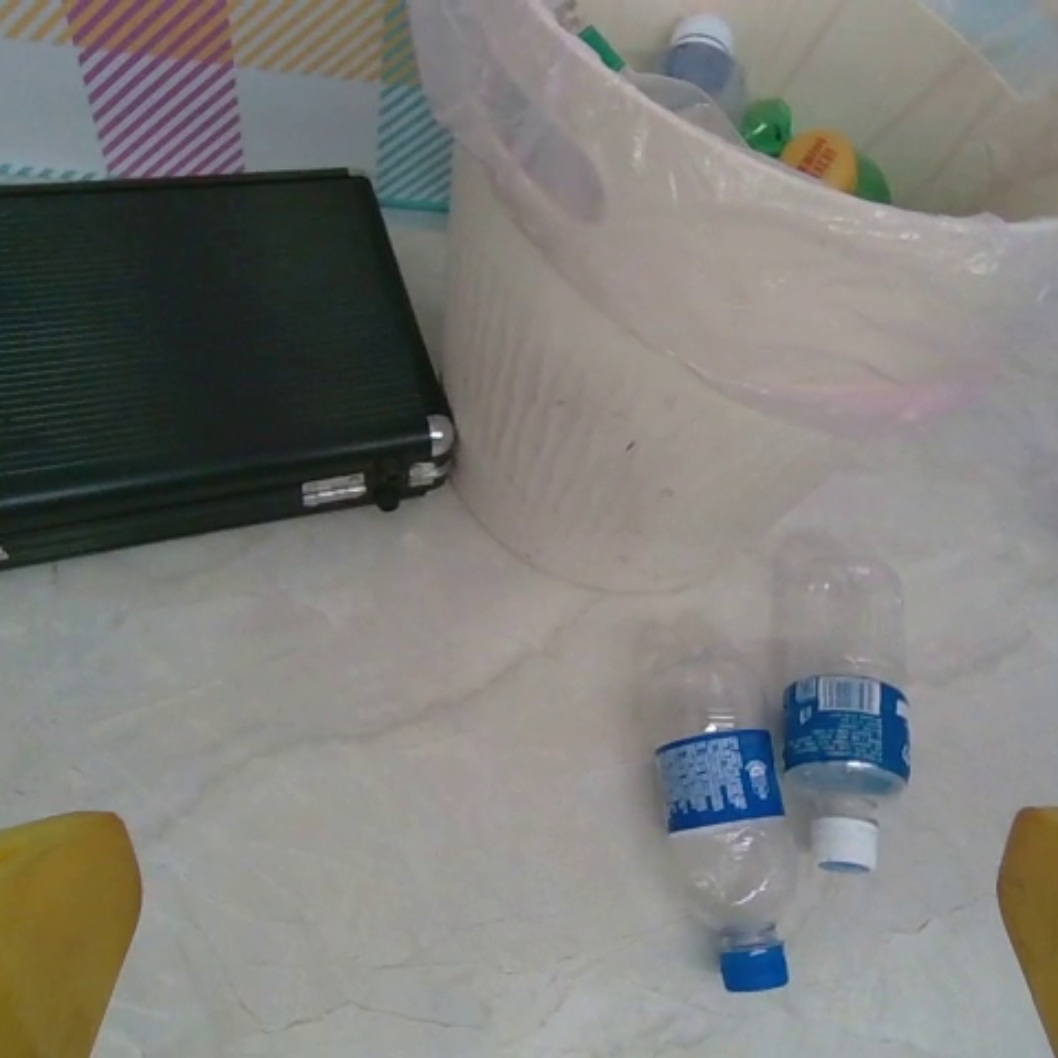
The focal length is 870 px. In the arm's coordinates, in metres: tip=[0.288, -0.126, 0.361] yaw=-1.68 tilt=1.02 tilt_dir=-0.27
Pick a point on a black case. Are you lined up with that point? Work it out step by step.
Black case: at (128, 362)
Spot straight below the gripper: (375, 1003)
Error right in the picture ≈ -0.152 m
Error up in the picture ≈ 0.275 m
Picture right, in the arm's axes = (cos(yaw), sin(yaw)) = (cos(-1.68), sin(-1.68)) = (-0.109, -0.994)
Picture up, in the arm's axes = (-sin(yaw), cos(yaw)) = (0.994, -0.109)
Move = error right × picture right + error up × picture up = -0.152 × (-0.109, -0.994) + 0.275 × (0.994, -0.109) = (0.290, 0.121) m
Target = tip + move = (0.288, -0.126) + (0.290, 0.121) = (0.578, -0.005) m
Length of the move = √(0.290² + 0.121²) = 0.314 m
Lined up (within 0.02 m)? 0.314 ≥ 0.02, so no
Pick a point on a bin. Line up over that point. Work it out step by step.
Bin: at (684, 325)
Spot straight below the gripper: (375, 1003)
Error right in the picture ≈ 0.066 m
Error up in the picture ≈ 0.185 m
Picture right, in the arm's axes = (cos(yaw), sin(yaw)) = (cos(-1.68), sin(-1.68)) = (-0.109, -0.994)
Picture up, in the arm's axes = (-sin(yaw), cos(yaw)) = (0.994, -0.109)
Move = error right × picture right + error up × picture up = 0.066 × (-0.109, -0.994) + 0.185 × (0.994, -0.109) = (0.177, -0.086) m
Target = tip + move = (0.288, -0.126) + (0.177, -0.086) = (0.465, -0.212) m
Length of the move = √(0.177² + (-0.086)²) = 0.197 m
Lined up before the move (within 0.02 m)? 0.197 ≥ 0.02, so no
